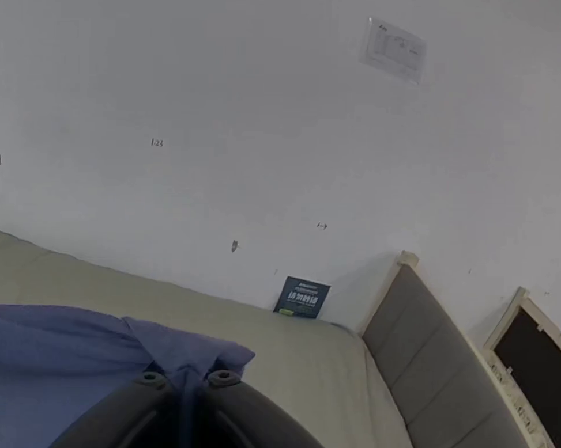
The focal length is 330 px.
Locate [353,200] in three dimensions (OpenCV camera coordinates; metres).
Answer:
(0.253, -0.081, 1.128)

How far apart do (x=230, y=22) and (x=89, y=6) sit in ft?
1.549

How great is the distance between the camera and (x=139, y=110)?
3.056 ft

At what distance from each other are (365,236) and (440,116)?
51.0cm

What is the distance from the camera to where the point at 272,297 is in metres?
1.222

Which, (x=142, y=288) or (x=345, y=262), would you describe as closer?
(x=142, y=288)

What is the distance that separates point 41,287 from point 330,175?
99.2 cm

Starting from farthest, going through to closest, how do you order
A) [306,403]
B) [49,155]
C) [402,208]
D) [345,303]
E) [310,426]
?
[345,303] > [402,208] > [49,155] > [306,403] > [310,426]

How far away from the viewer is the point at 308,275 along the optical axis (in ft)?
3.961

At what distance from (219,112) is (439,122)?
765 millimetres

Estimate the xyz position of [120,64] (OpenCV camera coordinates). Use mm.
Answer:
(-482, -517, 869)

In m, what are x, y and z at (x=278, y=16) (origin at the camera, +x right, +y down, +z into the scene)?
(0.028, -0.633, 0.890)

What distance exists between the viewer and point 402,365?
90.7 centimetres

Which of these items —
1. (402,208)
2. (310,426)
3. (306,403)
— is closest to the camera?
(310,426)

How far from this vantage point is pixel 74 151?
93.9 cm

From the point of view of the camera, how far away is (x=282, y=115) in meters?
1.000

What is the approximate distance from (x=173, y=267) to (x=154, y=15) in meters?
0.872

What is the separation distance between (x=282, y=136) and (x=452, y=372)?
32.70 inches

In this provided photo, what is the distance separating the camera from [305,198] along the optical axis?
110.5 centimetres

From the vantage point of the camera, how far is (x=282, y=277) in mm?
1198

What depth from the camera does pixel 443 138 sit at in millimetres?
1090

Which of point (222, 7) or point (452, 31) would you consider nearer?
point (222, 7)

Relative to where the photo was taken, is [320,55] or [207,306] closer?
[320,55]
